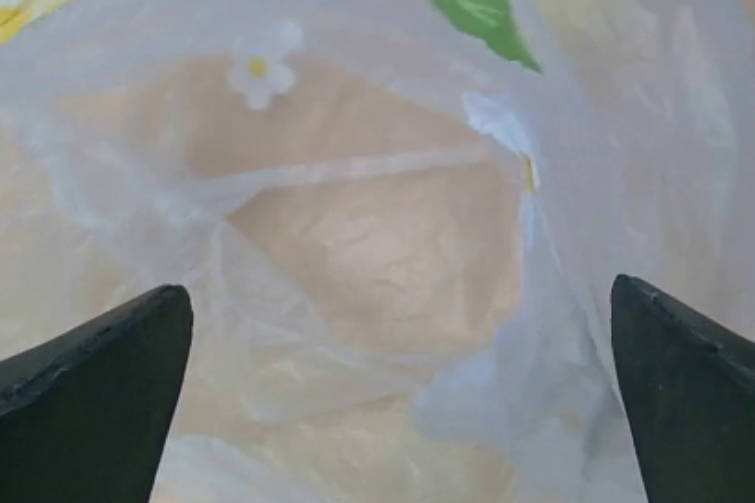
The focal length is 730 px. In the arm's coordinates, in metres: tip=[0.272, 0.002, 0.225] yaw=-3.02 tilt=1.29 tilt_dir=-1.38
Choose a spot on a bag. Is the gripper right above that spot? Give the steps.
Bag: pixel (332, 104)
Spot straight below the gripper: (515, 418)
Error right in the image ≈ -0.088 m
Error up in the image ≈ 0.166 m
Image right, in the arm's axes = (cos(yaw), sin(yaw)) = (cos(-3.02), sin(-3.02)) = (-0.993, -0.121)
Image up, in the arm's axes = (-sin(yaw), cos(yaw)) = (0.121, -0.993)
Move = error right * image right + error up * image up = -0.088 * (-0.993, -0.121) + 0.166 * (0.121, -0.993) = (0.107, -0.154) m
New position = tip + move = (0.272, 0.002) + (0.107, -0.154) = (0.379, -0.152) m
Distance to move = sqrt(0.107^2 + (-0.154)^2) = 0.188 m
Lined up (within 0.02 m)? 0.188 >= 0.02, so no
